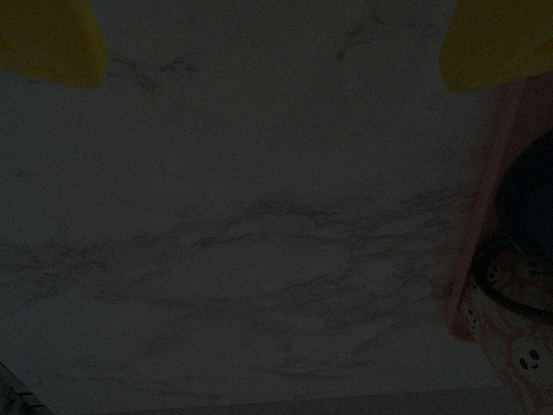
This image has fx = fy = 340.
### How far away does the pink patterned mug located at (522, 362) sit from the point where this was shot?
18.8 centimetres

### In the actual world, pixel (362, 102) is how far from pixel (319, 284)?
13.4 centimetres

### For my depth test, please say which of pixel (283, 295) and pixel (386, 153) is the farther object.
pixel (283, 295)

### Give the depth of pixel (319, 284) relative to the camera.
24.3 centimetres

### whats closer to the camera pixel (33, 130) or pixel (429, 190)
pixel (33, 130)

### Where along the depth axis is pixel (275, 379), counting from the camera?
32.7 centimetres

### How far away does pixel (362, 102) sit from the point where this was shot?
16.2 centimetres

